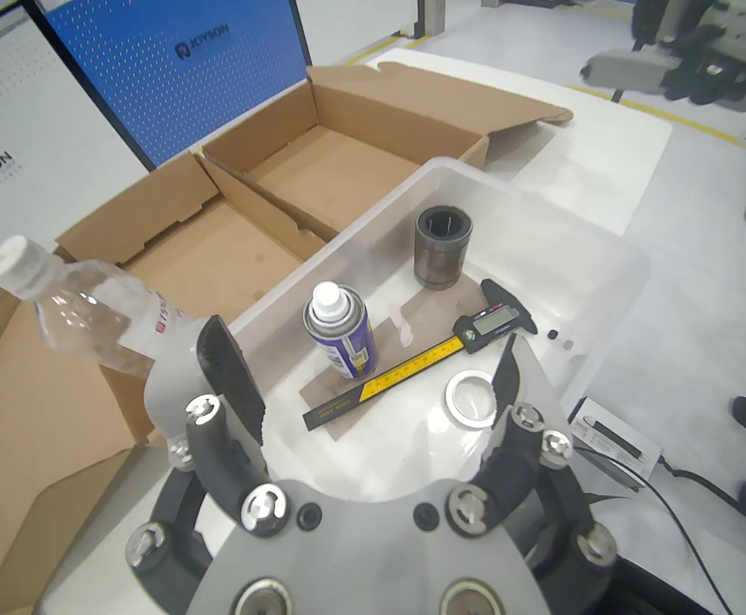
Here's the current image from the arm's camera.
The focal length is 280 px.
<question>If I'm looking through this camera, how far away is the blue spray can? Round it.</question>
<answer>18 cm</answer>
<question>the depth at the digital caliper? Round it.</question>
<answer>26 cm</answer>
<question>How broad is the black cylinder? Round it.</question>
<answer>5 cm</answer>
<question>Which of these two is further from the camera: the small white box, the black cylinder?</question>
<answer>the small white box</answer>
